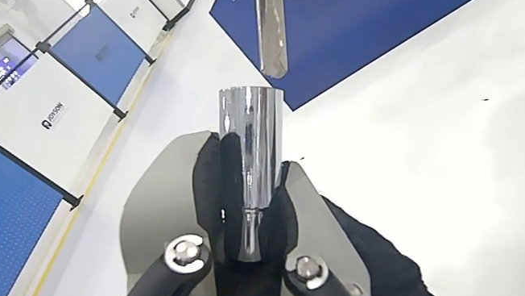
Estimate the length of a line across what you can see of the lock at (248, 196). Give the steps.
Actual size ≈ 5.1 cm
Edge pixels: (247, 260), (251, 86)
Size in pixels = √((251 − 247)² + (260 − 86)²) = 174 px
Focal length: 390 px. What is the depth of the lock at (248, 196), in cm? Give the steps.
Distance from the camera = focal length × actual size ÷ size in pixels = 390 × 5.1 ÷ 174 = 11.4 cm
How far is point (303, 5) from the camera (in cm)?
64.2
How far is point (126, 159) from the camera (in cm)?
340.0
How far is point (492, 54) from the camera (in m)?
0.46
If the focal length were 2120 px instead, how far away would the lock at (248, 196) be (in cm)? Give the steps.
Distance from the camera = focal length × actual size ÷ size in pixels = 2120 × 5.1 ÷ 174 = 62.1 cm
